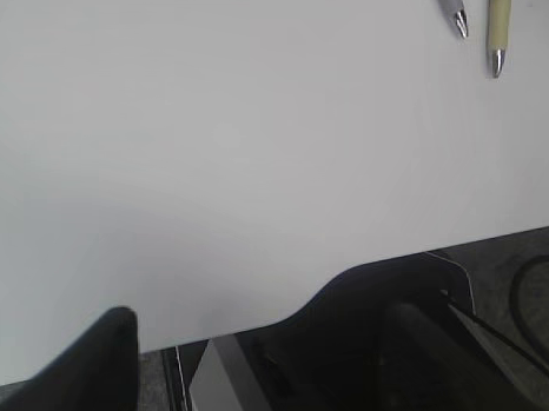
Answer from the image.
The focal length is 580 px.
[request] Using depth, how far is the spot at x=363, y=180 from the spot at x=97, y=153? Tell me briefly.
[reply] Best guess: 6.1 inches.
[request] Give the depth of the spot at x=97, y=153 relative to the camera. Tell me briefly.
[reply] Approximately 12.4 inches.
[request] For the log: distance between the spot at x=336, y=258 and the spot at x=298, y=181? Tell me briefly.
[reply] I'd say 2.0 inches.
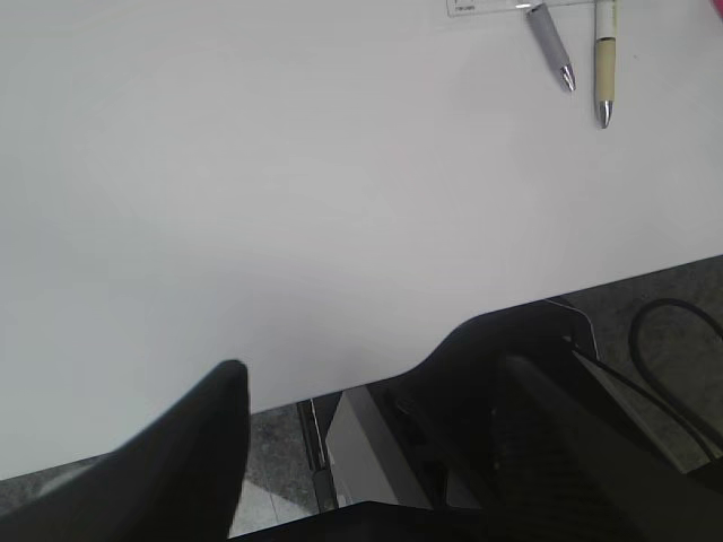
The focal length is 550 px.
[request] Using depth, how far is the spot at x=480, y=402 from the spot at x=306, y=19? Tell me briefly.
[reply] Best guess: 20.9 inches.
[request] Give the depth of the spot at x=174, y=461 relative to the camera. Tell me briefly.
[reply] Approximately 3.1 inches.
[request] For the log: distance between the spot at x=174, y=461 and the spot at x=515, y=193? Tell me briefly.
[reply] I'd say 12.0 inches.
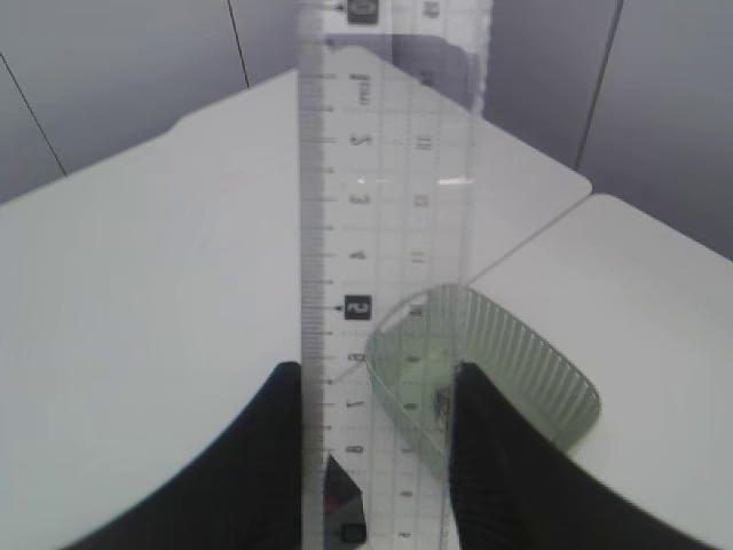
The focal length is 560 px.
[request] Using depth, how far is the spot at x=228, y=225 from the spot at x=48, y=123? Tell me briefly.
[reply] Best guess: 16.8 inches.
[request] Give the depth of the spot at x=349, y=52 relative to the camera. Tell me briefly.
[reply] Approximately 3.9 inches.
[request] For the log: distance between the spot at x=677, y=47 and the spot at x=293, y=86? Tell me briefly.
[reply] I'd say 25.9 inches.
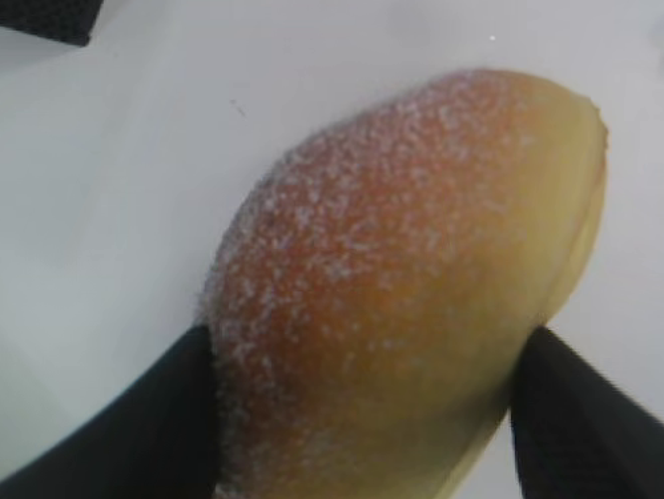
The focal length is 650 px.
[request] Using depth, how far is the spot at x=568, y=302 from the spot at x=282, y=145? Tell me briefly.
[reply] Best guess: 2.9 inches.
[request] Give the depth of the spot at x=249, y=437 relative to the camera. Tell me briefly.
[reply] Approximately 4.3 inches.
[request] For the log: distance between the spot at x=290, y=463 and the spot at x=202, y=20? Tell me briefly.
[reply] I'd say 3.8 inches.
